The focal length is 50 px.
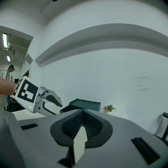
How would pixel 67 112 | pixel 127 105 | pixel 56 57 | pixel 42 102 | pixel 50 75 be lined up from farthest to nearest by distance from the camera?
pixel 50 75
pixel 56 57
pixel 127 105
pixel 42 102
pixel 67 112

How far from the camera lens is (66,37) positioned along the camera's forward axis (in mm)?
411

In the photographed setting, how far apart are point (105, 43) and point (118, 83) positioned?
40.2cm

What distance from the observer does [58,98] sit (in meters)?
0.221

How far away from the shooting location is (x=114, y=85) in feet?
1.282

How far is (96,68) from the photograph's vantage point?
0.449 metres

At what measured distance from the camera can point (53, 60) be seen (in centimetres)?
71.1

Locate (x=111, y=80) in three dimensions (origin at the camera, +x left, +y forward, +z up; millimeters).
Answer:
(-236, 400, 27)

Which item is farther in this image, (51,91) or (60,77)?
(60,77)

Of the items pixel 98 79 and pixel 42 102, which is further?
pixel 98 79

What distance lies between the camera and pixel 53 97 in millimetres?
203

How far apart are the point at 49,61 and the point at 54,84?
0.478 m

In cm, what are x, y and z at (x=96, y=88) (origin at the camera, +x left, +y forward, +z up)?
(-11.2, 45.4, -4.5)

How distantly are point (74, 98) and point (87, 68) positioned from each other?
0.352 metres

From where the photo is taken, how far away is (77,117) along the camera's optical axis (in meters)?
0.076

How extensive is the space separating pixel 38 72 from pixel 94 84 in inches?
48.84

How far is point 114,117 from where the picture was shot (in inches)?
2.42
